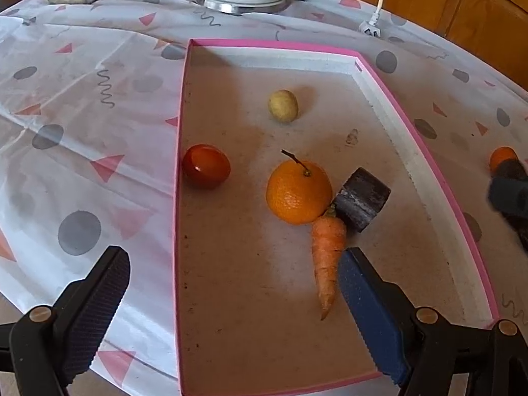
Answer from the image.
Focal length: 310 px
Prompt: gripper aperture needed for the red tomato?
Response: Around 1.2 inches.

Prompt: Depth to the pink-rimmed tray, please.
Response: Around 5.7 inches.

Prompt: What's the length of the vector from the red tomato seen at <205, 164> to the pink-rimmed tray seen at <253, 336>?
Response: Around 4.1 inches.

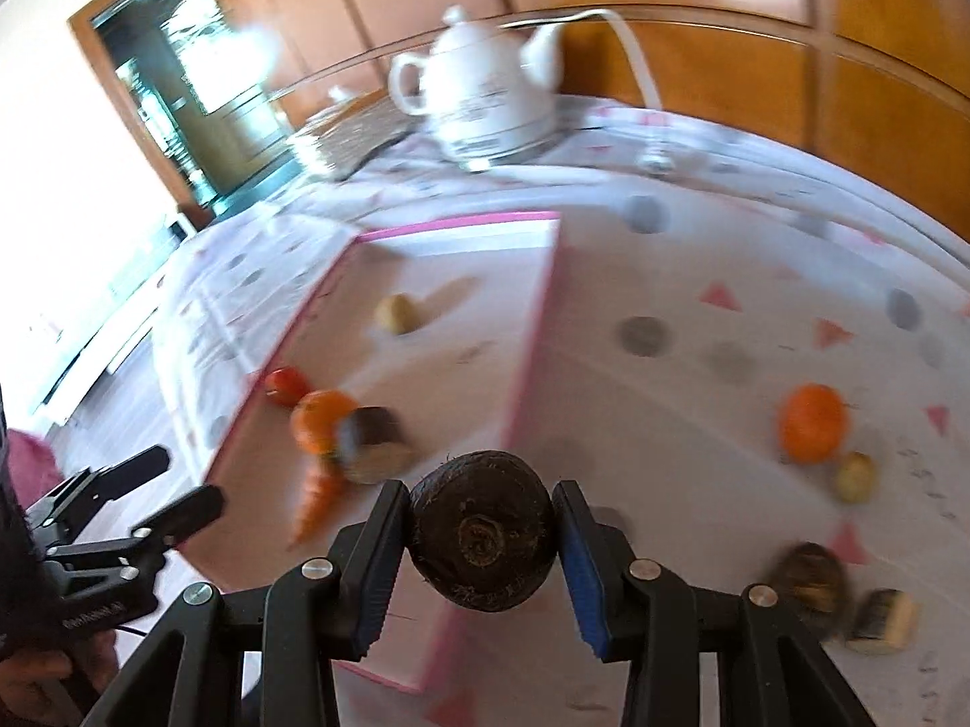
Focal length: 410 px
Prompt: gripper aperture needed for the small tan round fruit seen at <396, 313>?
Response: Around 1.1 inches.

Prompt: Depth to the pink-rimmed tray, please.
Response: Around 9.7 inches.

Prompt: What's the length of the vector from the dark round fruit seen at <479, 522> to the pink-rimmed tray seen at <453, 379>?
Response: Around 5.9 inches.

